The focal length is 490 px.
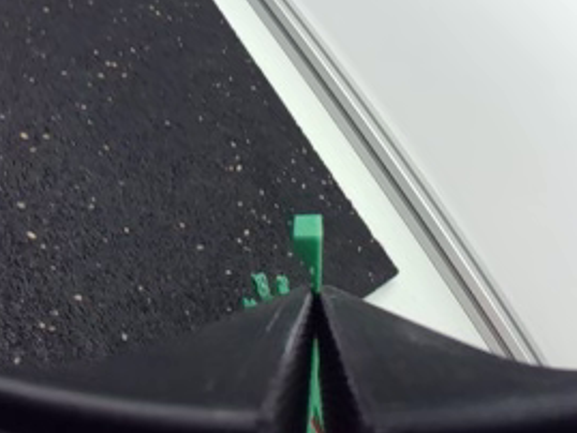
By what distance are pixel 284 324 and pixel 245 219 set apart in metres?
0.375

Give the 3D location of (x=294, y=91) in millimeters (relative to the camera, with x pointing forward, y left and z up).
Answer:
(615, -8, 162)

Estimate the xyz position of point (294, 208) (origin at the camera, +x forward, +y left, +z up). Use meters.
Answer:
(0.489, -0.006, 0.007)

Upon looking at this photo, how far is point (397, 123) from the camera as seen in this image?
24.27 inches

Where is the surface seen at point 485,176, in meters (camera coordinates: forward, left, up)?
(0.555, -0.238, 0.045)

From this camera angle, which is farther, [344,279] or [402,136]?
[402,136]

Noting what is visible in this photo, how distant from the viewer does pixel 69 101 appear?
40.3 centimetres

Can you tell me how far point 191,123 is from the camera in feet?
1.551

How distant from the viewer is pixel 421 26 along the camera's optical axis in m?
0.552

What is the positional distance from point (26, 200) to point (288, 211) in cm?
24.9

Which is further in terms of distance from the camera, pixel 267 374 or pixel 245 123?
pixel 245 123

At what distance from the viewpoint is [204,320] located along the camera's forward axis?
1.232ft

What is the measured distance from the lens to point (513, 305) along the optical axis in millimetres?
570

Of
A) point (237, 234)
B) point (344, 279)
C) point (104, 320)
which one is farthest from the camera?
point (344, 279)

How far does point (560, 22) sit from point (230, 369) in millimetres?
534

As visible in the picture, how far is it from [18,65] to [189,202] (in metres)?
0.209

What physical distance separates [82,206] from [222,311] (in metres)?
0.139

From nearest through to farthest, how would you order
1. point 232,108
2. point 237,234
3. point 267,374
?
1. point 267,374
2. point 237,234
3. point 232,108

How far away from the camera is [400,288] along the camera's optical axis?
53.1cm

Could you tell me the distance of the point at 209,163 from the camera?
1.507ft

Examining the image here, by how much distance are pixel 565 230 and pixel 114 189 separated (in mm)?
481

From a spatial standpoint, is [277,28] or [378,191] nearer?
[378,191]

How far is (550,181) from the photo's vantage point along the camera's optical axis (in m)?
0.501
